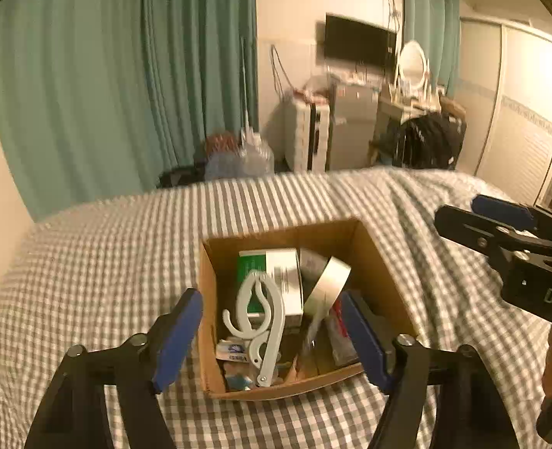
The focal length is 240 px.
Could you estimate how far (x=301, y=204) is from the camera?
473 mm

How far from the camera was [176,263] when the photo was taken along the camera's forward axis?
0.374 meters

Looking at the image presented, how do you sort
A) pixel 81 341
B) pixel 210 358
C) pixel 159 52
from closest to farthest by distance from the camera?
pixel 210 358 → pixel 81 341 → pixel 159 52

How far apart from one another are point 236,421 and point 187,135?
2179mm

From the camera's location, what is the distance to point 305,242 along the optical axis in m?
0.320

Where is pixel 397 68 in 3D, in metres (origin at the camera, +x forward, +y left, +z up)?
(1.667, -1.142, 1.472)

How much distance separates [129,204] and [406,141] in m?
1.337

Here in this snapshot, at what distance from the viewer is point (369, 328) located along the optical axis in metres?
0.088

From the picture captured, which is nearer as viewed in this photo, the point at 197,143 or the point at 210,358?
the point at 210,358

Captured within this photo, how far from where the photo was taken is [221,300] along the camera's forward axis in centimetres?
31.9

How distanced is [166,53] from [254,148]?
1213 mm

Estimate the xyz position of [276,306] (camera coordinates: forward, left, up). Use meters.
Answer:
(0.242, 0.000, -0.087)

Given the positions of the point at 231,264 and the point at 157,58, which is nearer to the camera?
the point at 231,264

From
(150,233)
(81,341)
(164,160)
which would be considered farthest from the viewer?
(164,160)

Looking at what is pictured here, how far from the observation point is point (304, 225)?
0.302 metres

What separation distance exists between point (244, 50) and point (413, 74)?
1.621m

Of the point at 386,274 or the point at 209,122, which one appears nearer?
the point at 386,274

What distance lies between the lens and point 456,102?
67.27 inches

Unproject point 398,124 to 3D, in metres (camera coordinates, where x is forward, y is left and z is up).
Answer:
(1.689, -1.040, 0.852)

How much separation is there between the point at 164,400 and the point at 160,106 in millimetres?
2089

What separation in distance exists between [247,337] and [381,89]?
2.363m

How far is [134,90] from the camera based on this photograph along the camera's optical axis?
1.272 meters

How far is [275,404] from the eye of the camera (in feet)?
0.749
